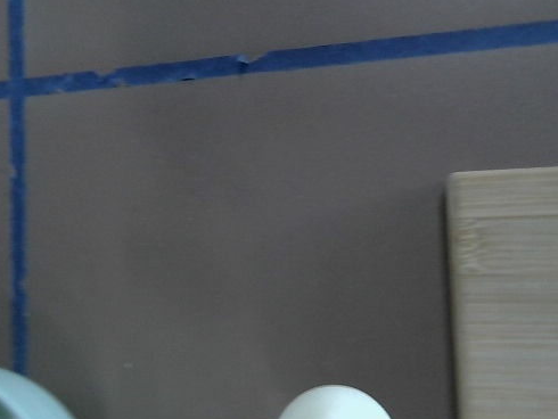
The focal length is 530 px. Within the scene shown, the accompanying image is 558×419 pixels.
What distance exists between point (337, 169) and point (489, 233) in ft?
0.238

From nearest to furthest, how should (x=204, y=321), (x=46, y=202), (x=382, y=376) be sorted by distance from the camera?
(x=382, y=376) → (x=204, y=321) → (x=46, y=202)

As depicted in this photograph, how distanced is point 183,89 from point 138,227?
0.073 meters

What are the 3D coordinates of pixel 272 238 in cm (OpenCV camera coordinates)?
(-0.3, 1.4, 25.1)

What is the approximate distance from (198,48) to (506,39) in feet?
0.473

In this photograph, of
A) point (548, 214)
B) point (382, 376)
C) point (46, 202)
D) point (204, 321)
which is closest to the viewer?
point (548, 214)

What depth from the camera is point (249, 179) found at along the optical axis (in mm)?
255

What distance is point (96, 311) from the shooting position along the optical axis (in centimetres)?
27.0

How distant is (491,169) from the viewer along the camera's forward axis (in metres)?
0.229

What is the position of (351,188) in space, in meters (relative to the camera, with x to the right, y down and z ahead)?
(0.033, -0.010, 0.243)

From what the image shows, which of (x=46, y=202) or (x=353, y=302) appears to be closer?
(x=353, y=302)

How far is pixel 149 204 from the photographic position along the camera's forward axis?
26.7 cm

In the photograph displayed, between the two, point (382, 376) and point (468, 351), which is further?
point (382, 376)

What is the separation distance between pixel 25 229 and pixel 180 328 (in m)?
0.102

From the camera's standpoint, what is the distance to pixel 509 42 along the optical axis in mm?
231

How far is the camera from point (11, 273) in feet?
0.929

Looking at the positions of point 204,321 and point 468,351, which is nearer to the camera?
point 468,351

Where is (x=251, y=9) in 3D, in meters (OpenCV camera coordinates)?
(-0.014, -0.098, 0.261)

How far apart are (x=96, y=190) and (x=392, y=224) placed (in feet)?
0.496

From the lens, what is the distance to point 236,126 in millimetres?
258

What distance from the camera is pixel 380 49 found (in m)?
0.244

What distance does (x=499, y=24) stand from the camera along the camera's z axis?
0.233m

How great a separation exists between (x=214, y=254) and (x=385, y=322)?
0.286 feet
